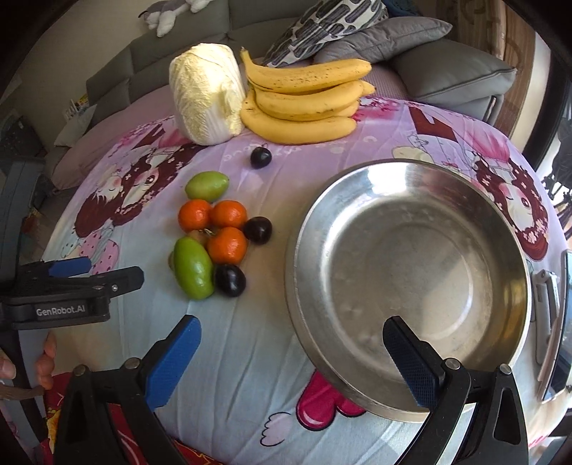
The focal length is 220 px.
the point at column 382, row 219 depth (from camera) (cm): 20
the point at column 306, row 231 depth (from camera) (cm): 18
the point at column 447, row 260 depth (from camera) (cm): 17
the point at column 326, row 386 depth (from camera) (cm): 14
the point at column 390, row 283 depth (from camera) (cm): 17
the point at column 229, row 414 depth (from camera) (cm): 14
